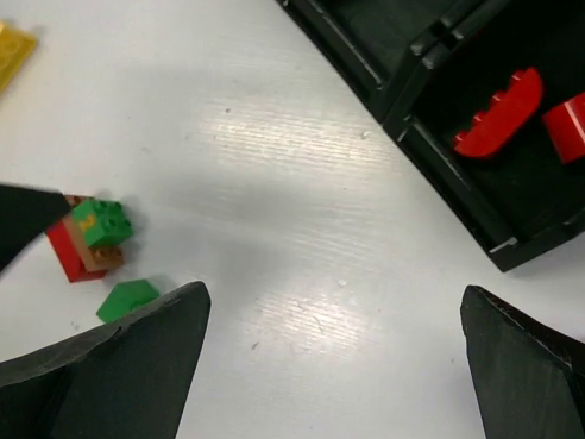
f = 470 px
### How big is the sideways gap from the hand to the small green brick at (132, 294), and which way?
15.7 centimeters left or so.

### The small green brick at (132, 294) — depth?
It's about 34.5 centimeters away.

